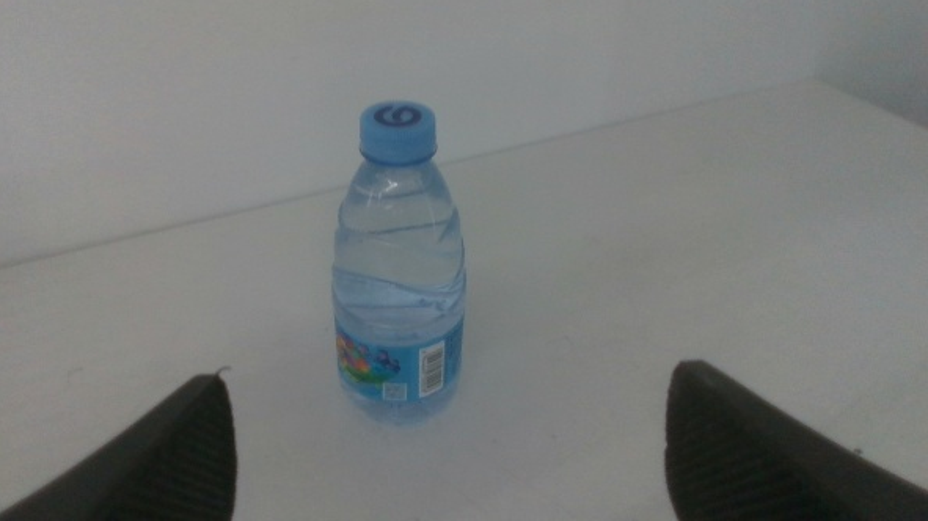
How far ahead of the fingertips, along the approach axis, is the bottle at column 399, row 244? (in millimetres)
The along-axis distance from the fingertips to the bottle at column 399, row 244 works out to 189 millimetres.
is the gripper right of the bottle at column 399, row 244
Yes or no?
yes
